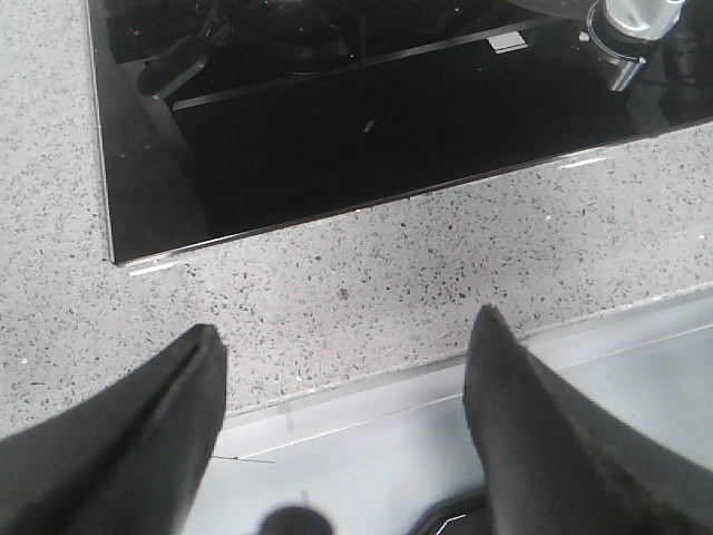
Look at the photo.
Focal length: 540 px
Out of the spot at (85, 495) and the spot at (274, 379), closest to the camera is the spot at (85, 495).
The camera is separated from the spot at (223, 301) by 27.2 centimeters.
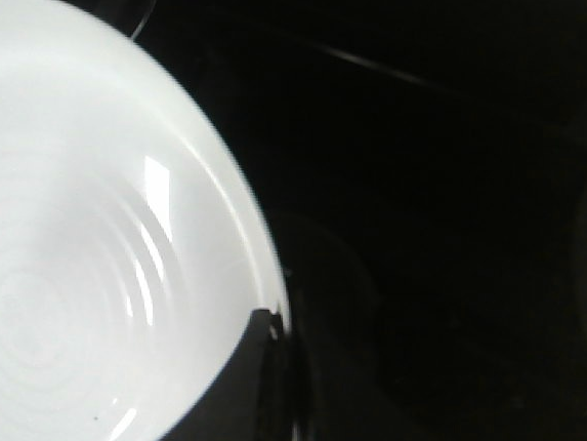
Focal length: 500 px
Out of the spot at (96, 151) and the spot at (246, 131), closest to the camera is the spot at (96, 151).
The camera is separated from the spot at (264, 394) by 7.9 centimeters.
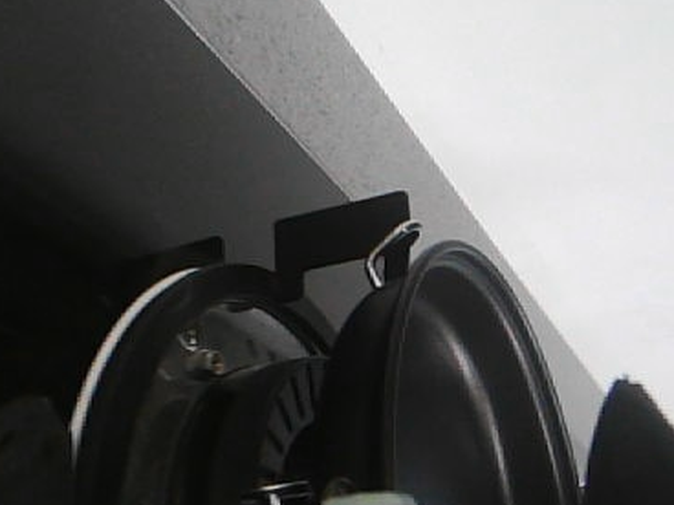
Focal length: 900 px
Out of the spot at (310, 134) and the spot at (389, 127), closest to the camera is the spot at (310, 134).
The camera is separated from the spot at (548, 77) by 50.1 centimeters.
